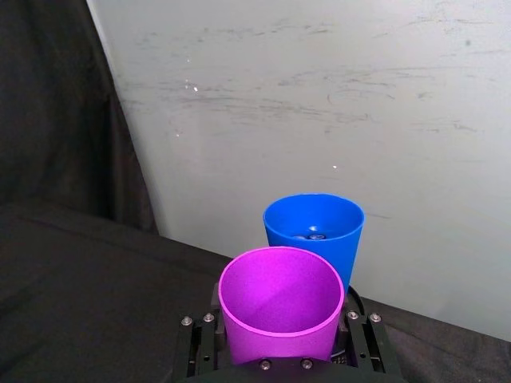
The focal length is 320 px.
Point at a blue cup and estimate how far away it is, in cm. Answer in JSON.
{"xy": [322, 223], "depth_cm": 23.1}
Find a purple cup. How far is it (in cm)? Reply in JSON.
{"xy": [281, 294], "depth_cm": 16.1}
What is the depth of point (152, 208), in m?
0.985
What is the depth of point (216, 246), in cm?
89.9
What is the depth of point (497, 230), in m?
0.496
